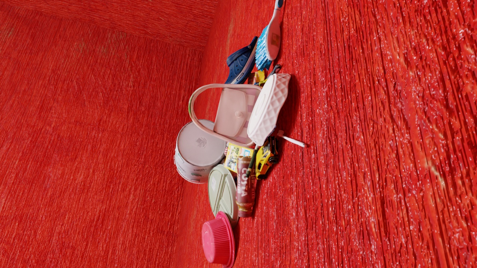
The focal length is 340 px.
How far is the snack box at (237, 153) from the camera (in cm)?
108.3
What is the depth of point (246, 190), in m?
0.962
